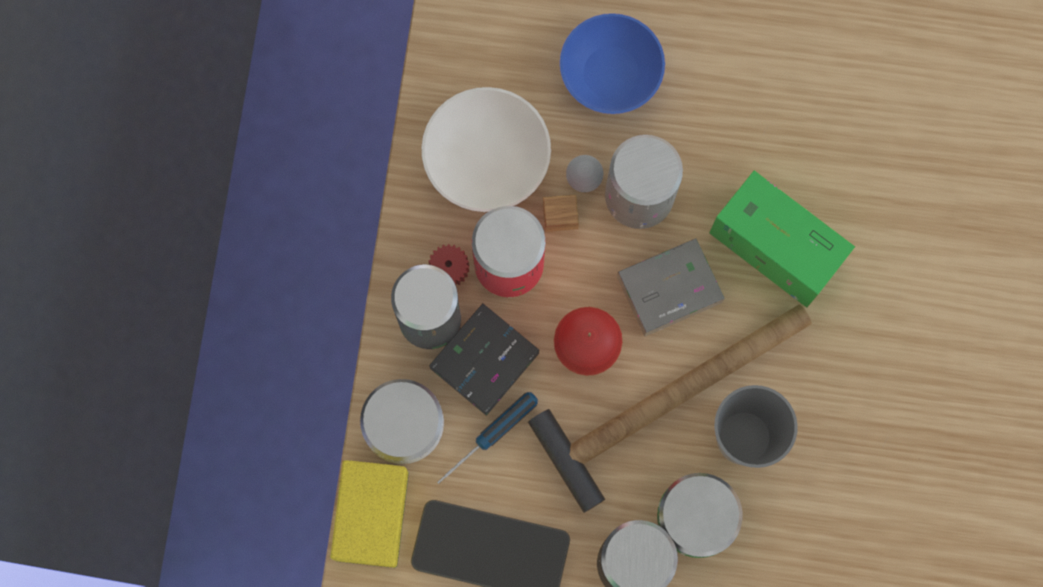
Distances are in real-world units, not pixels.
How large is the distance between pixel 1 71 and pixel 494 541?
2.215 feet

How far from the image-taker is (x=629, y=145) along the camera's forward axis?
1793 mm

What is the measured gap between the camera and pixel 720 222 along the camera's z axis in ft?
5.982

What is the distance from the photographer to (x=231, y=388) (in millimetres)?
2808

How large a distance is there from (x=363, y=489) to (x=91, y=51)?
607 mm

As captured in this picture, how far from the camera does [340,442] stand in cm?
279.2

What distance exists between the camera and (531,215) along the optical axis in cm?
178.0

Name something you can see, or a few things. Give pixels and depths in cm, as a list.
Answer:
- can (700, 515): 179.3 cm
- hammer (653, 407): 182.5 cm

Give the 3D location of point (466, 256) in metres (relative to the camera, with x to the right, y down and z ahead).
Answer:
(-0.058, -0.039, 1.858)

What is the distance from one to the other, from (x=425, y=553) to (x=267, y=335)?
1.078m

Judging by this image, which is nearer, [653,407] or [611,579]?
[611,579]

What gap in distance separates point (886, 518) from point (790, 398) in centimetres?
15.8

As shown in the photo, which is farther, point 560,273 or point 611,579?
point 560,273

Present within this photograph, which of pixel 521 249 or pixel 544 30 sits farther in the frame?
pixel 544 30

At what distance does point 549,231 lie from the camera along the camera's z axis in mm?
1885

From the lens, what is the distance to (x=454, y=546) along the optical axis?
181.3 centimetres

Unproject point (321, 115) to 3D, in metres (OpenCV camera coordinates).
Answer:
(-0.328, -0.292, 2.899)

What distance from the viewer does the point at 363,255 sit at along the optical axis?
9.356 ft
